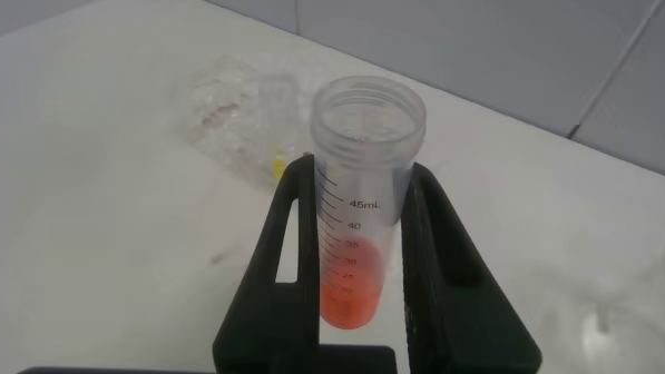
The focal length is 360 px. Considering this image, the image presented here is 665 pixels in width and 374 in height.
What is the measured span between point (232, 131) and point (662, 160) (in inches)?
17.56

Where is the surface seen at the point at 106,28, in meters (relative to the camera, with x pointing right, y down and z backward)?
(-0.383, -0.269, -0.601)

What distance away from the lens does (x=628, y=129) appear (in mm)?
360

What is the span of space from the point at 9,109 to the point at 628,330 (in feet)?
2.292

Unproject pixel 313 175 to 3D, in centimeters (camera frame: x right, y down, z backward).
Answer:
(-0.6, -0.4, -11.8)

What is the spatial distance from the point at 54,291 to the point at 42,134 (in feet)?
0.760

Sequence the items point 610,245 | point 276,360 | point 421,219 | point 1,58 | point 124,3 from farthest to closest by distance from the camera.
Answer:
point 124,3, point 1,58, point 610,245, point 421,219, point 276,360

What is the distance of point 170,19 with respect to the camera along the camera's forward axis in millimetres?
620

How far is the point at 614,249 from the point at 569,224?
3.8 cm

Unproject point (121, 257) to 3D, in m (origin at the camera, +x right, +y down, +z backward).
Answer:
(-0.186, 0.062, -0.315)

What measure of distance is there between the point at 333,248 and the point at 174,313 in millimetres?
216

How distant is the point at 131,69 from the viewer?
517mm

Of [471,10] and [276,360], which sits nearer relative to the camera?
[276,360]

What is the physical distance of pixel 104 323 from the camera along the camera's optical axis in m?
0.278

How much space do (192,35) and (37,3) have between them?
0.269 m

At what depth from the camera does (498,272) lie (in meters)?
0.302

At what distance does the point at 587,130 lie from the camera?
0.385m

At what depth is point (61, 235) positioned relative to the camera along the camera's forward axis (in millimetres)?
331

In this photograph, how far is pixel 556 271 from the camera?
0.991 feet

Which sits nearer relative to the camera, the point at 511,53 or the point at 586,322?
the point at 586,322

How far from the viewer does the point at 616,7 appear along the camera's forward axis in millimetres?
307

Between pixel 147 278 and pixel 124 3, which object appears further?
pixel 124 3

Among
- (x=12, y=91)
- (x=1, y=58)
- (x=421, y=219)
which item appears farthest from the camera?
(x=1, y=58)
